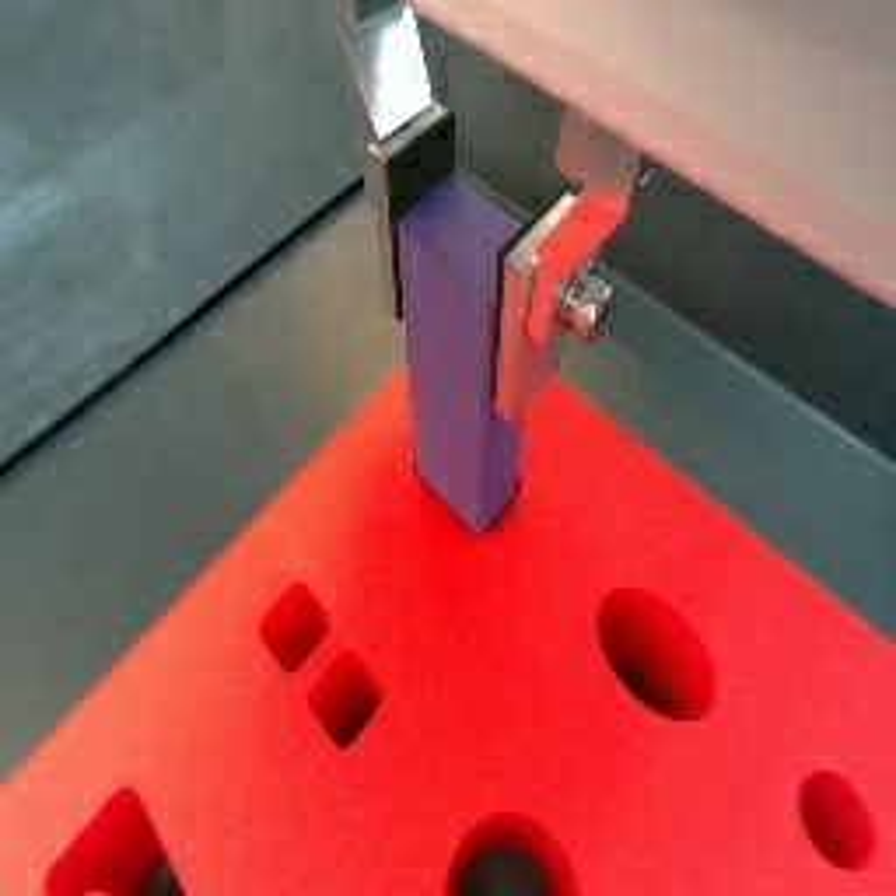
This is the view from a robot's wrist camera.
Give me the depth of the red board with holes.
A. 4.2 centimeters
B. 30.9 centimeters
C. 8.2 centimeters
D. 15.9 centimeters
D
